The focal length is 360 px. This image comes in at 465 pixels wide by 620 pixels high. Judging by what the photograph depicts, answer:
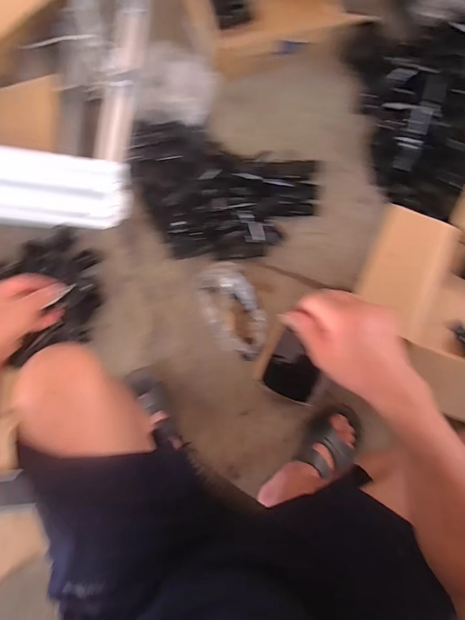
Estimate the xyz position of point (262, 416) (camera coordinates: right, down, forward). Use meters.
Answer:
(0.067, 0.241, 0.810)

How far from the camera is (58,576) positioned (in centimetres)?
44.3

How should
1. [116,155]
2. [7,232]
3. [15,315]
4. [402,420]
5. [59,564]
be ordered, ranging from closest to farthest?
[402,420] < [59,564] < [15,315] < [116,155] < [7,232]

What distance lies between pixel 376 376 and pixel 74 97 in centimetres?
92.5

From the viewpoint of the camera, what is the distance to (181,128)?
85.1 centimetres

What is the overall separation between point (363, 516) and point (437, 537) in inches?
7.06

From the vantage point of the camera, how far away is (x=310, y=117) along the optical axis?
3.157 feet

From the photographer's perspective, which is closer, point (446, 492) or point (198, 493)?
point (446, 492)

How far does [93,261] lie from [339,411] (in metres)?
0.64

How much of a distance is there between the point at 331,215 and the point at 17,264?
72.3 centimetres

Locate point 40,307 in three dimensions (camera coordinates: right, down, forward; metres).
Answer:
(-0.296, -0.004, 0.550)

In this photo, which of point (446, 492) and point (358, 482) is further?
point (358, 482)

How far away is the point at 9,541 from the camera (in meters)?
0.80

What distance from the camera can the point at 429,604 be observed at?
0.46 meters

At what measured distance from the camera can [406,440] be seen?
361 mm

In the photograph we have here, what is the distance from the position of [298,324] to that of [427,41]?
3.089 feet

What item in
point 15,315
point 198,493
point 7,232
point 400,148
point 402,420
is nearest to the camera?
point 402,420

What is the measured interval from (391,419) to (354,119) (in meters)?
0.82

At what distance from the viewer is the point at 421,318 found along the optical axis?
690 mm

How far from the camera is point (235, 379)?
0.82m

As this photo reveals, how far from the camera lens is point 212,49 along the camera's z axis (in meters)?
0.83

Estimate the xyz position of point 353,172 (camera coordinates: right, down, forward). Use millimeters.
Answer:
(300, -341, 887)
